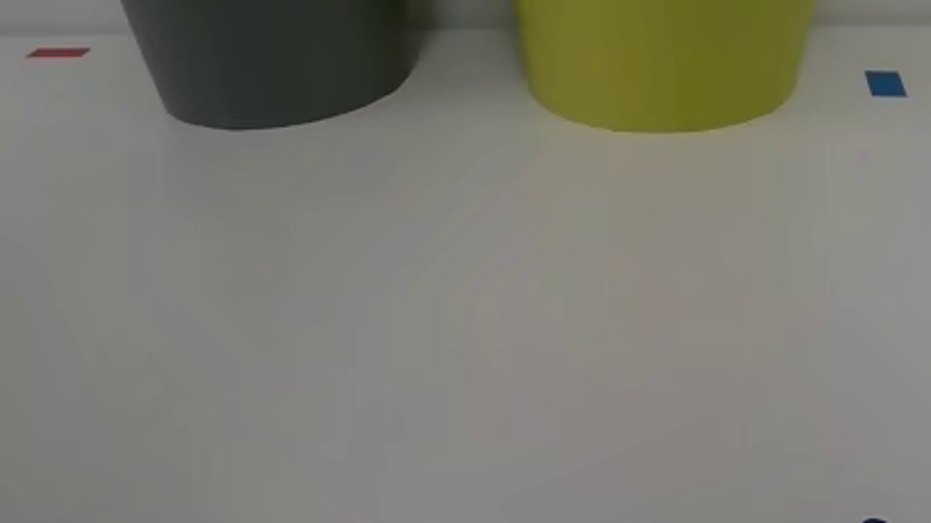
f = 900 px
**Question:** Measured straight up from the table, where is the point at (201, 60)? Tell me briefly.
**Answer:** Measured up from the table, the point at (201, 60) is at 4.1 cm.

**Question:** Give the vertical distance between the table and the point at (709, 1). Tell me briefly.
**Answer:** Measured up from the table, the point at (709, 1) is at 6.9 cm.

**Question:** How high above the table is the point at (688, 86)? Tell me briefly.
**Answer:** Measured up from the table, the point at (688, 86) is at 2.5 cm.

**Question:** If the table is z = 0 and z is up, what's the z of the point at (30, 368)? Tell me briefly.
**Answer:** Relative to the table, the height of the point at (30, 368) is 0.0 cm.

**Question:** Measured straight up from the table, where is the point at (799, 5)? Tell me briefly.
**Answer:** Relative to the table, the height of the point at (799, 5) is 5.6 cm.

